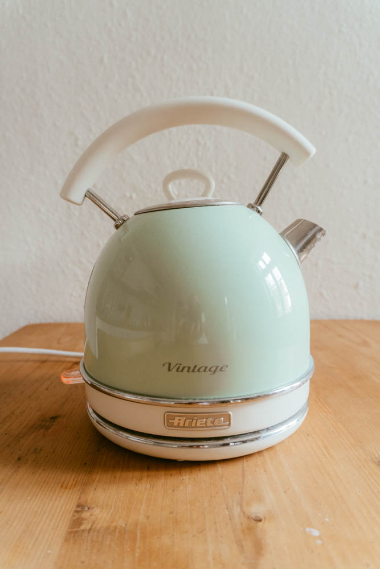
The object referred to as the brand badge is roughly 4.7 centimetres long.
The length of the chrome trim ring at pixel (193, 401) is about 15.4 centimetres.
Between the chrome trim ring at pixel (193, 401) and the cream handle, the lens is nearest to the chrome trim ring.
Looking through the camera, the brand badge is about 36.1 centimetres away.
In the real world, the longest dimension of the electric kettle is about 25.9 centimetres.
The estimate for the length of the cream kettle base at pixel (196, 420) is 15.3 centimetres.
